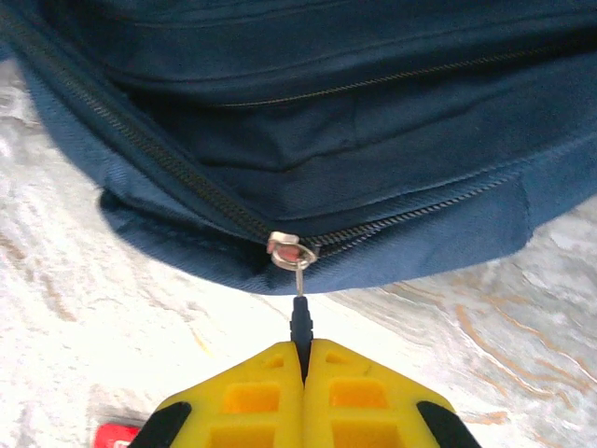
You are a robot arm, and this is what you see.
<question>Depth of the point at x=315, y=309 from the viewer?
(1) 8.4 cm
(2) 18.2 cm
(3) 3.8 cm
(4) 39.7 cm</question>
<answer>2</answer>
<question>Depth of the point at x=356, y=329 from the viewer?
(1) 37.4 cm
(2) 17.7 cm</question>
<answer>2</answer>
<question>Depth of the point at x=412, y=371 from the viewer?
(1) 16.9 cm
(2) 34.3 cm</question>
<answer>1</answer>
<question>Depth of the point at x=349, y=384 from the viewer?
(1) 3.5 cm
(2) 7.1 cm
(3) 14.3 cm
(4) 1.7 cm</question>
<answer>2</answer>
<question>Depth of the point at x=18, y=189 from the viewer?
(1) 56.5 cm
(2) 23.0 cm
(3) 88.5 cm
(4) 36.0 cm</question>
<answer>2</answer>
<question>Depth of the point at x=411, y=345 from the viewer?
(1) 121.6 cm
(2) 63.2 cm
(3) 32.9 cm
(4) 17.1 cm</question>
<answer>4</answer>
